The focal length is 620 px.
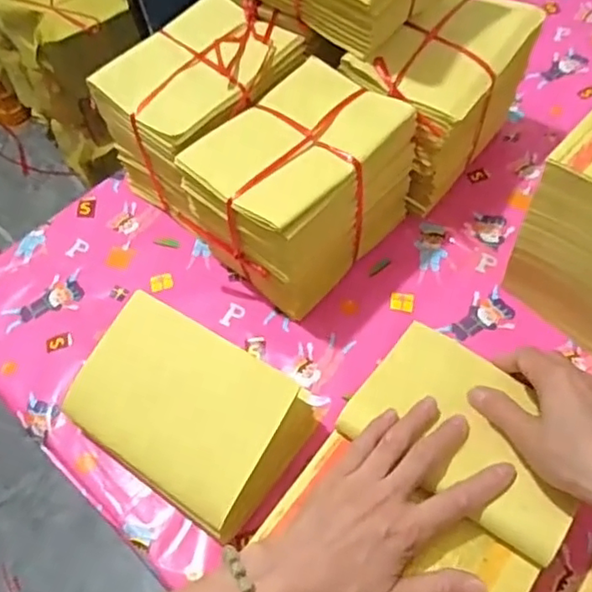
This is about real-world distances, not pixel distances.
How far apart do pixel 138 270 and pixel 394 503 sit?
33.5 cm

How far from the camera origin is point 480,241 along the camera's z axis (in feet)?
1.959

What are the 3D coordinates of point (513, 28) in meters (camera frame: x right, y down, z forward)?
(0.196, -0.241, 0.554)

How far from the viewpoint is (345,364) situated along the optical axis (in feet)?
1.747

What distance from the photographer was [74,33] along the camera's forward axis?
126.4cm

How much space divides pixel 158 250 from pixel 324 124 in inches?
8.41

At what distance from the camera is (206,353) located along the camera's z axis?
1.520ft

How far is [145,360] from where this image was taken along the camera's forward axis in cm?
47.4

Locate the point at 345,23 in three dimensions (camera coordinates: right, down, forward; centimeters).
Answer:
(4.2, -23.1, 52.1)

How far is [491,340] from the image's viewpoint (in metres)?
0.541

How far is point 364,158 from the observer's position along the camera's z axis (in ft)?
1.579

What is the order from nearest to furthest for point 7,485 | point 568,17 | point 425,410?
point 425,410
point 568,17
point 7,485

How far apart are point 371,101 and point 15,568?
1076 mm

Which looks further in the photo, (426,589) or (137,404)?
(137,404)

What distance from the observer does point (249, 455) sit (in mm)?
430

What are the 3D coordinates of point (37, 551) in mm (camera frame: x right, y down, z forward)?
(-480, 474, 1144)

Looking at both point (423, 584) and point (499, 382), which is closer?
point (423, 584)

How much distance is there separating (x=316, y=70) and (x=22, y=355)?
36.2 centimetres

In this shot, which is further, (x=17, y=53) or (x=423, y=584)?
(x=17, y=53)

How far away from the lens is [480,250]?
592 mm

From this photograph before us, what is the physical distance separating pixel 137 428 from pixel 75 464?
3.11 inches

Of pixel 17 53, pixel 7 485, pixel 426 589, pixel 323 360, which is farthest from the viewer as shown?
pixel 17 53

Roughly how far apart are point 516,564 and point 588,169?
0.269 m
